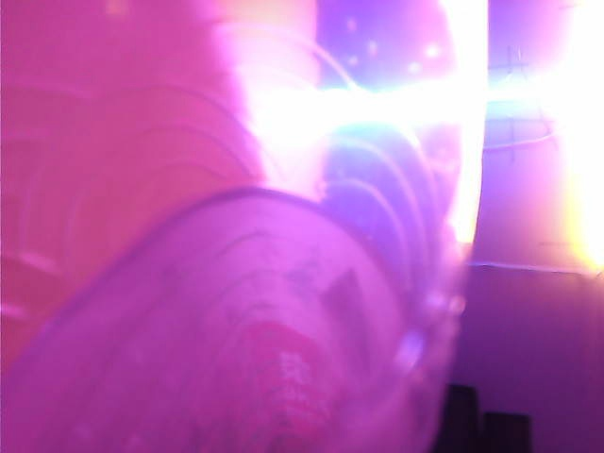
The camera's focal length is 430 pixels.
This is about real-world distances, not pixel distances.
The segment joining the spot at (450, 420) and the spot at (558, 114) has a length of 111 cm.
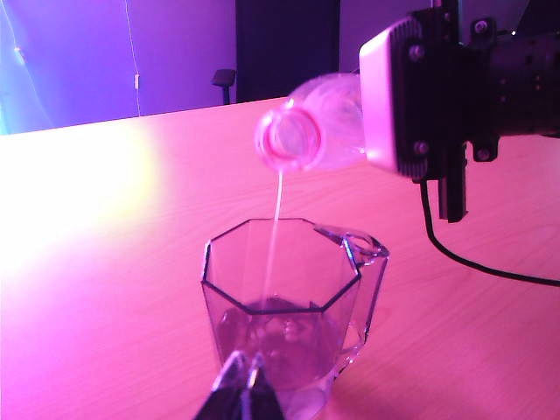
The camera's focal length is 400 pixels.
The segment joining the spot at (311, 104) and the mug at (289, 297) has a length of 12 cm.
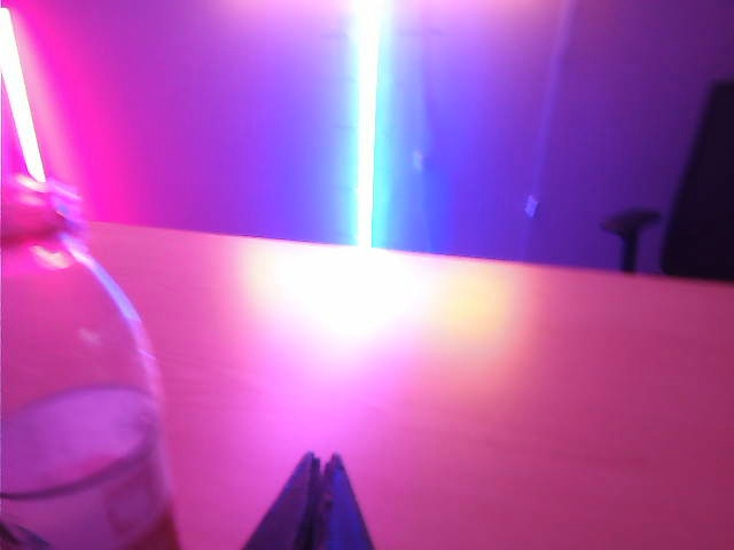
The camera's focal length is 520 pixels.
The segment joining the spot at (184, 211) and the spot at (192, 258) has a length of 159 cm.
